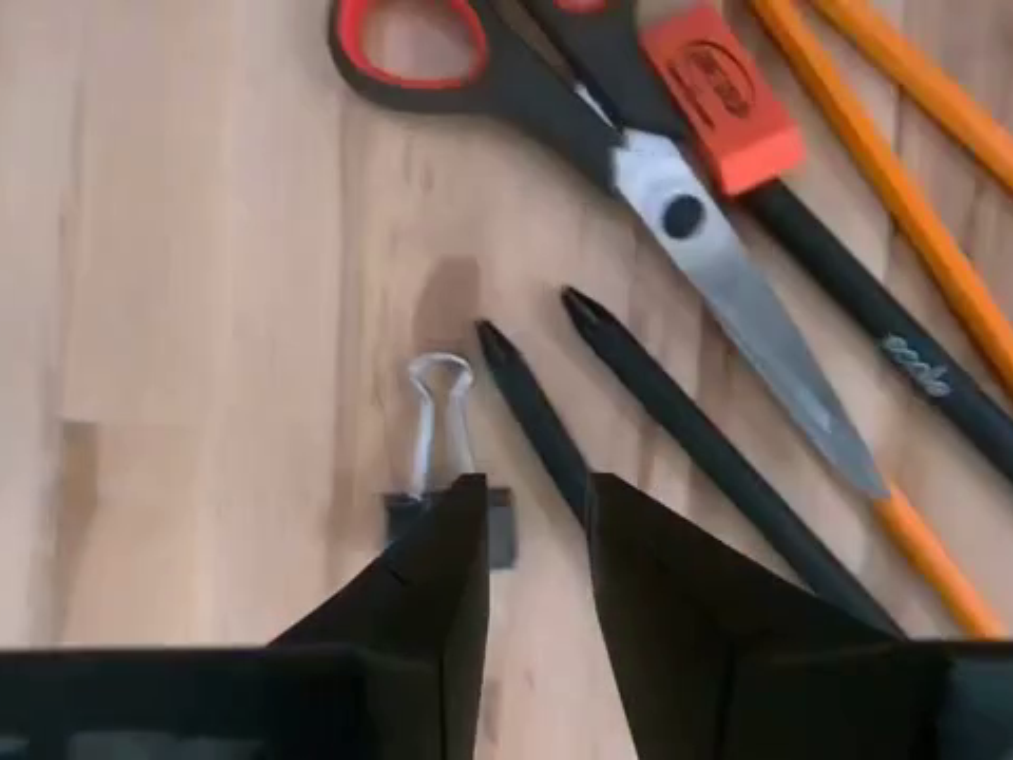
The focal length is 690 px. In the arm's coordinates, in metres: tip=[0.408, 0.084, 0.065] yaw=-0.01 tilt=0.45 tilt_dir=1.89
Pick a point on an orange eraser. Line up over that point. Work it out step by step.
Orange eraser: pixel (718, 89)
Going straight down, the gripper lands at: (563, 475)
Error right in the image: about 0.038 m
Error up in the image: about 0.090 m
Image right, in the arm's axes = (cos(yaw), sin(yaw)) = (cos(-0.01), sin(-0.01)) = (1.000, -0.010)
Image up, in the arm's axes = (-sin(yaw), cos(yaw)) = (0.010, 1.000)
Move = error right * image right + error up * image up = 0.038 * (1.000, -0.010) + 0.090 * (0.010, 1.000) = (0.039, 0.090) m
Goal = tip + move = (0.408, 0.084) + (0.039, 0.090) = (0.447, 0.174) m
Length of the move = sqrt(0.039^2 + 0.090^2) = 0.098 m
Lined up already (within 0.02 m)? 0.098 >= 0.02, so no
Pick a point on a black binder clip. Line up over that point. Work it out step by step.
Black binder clip: pixel (442, 457)
Going straight down, the gripper lands at: (563, 475)
Error right in the image: about -0.031 m
Error up in the image: about 0.005 m
Image right, in the arm's axes = (cos(yaw), sin(yaw)) = (cos(-0.01), sin(-0.01)) = (1.000, -0.010)
Image up, in the arm's axes = (-sin(yaw), cos(yaw)) = (0.010, 1.000)
Move = error right * image right + error up * image up = -0.031 * (1.000, -0.010) + 0.005 * (0.010, 1.000) = (-0.031, 0.005) m
Goal = tip + move = (0.408, 0.084) + (-0.031, 0.005) = (0.377, 0.089) m
Length of the move = sqrt((-0.031)^2 + 0.005^2) = 0.031 m
Lined up already (within 0.02 m)? 0.031 >= 0.02, so no
